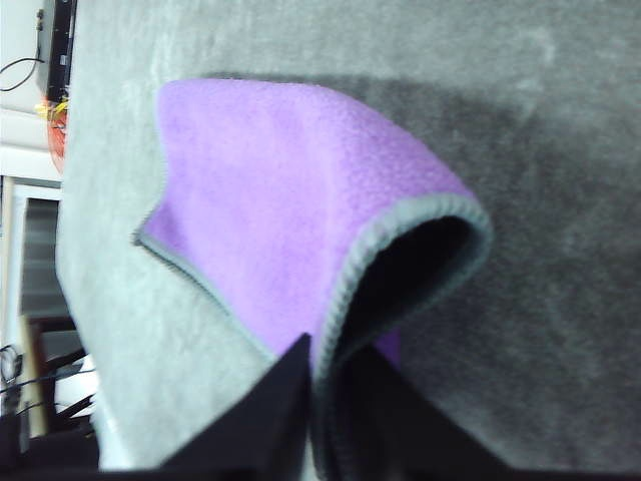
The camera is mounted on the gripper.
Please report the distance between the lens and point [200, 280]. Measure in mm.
247
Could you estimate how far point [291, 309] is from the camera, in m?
0.180
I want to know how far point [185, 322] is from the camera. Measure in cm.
28.6
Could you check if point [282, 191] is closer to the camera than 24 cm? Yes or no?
yes
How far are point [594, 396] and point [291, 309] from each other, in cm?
10.9
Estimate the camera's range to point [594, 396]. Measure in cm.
9.8
